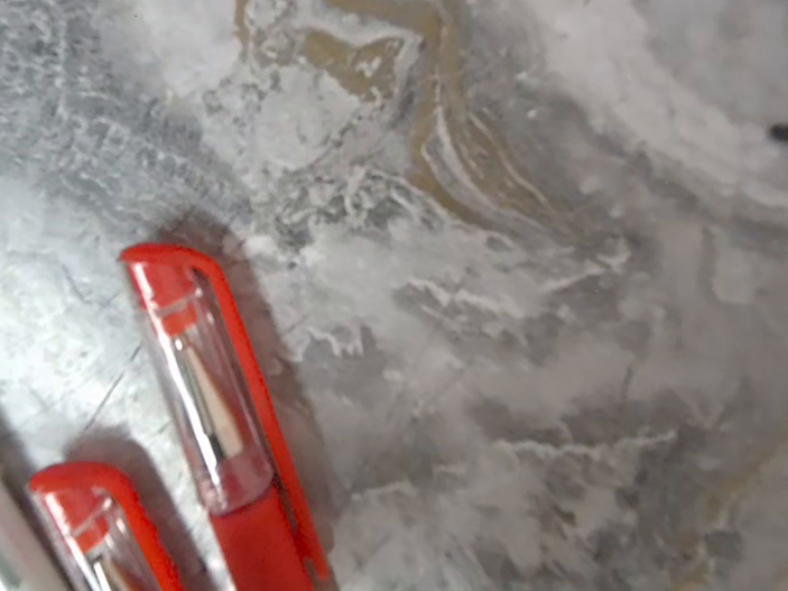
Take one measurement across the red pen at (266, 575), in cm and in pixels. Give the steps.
True size ≈ 1.4 cm
Opposite edges: (235, 586), (324, 556)
Size in pixels = √((324 - 235)² + (586 - 556)²) = 94 px
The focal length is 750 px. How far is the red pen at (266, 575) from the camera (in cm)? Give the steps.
Depth = focal length · true size / size in pixels = 750 · 1.4 / 94 = 11.2 cm
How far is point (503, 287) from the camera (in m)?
0.101
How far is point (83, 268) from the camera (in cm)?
11.3
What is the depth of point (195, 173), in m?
0.107
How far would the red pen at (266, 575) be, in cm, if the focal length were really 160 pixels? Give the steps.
Depth = focal length · true size / size in pixels = 160 · 1.4 / 94 = 2.4 cm
